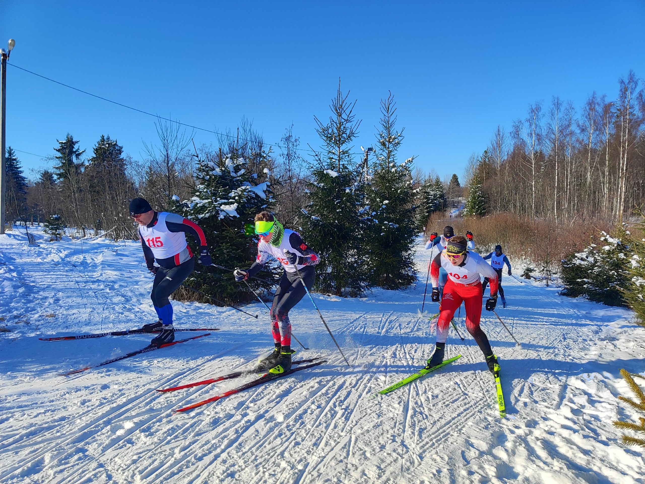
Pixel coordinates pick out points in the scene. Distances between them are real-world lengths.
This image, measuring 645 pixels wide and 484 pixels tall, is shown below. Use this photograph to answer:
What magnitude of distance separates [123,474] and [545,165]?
40.5 m

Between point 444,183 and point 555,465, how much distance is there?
7932 centimetres

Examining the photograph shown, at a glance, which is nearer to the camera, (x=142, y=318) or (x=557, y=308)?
(x=142, y=318)

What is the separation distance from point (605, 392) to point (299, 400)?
368cm

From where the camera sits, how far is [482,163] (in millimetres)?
50469

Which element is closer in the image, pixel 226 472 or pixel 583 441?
pixel 226 472

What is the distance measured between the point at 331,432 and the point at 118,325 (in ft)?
14.8

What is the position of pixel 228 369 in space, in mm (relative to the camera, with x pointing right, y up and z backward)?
(-1206, -1628, -4578)

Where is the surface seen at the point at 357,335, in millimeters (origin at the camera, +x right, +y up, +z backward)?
(653, -1721, -6602)

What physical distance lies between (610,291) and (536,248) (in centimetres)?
999

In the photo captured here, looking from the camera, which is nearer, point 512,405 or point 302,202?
point 512,405

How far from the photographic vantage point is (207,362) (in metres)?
4.78

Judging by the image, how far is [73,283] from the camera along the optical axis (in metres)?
7.83

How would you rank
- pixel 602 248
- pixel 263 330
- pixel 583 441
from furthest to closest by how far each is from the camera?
pixel 602 248
pixel 263 330
pixel 583 441

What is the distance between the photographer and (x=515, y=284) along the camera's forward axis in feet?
54.4

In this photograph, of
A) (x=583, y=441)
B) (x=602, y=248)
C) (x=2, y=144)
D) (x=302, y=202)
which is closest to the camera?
(x=583, y=441)

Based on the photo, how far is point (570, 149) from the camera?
33.4 metres

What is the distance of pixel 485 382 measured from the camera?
4.53 meters

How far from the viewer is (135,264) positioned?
33.7 ft

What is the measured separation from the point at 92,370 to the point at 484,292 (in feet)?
38.9

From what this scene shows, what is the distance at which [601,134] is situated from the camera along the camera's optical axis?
98.3ft

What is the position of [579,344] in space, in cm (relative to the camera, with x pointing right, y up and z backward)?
(480, -191, -668)

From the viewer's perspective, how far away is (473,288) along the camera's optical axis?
4789mm
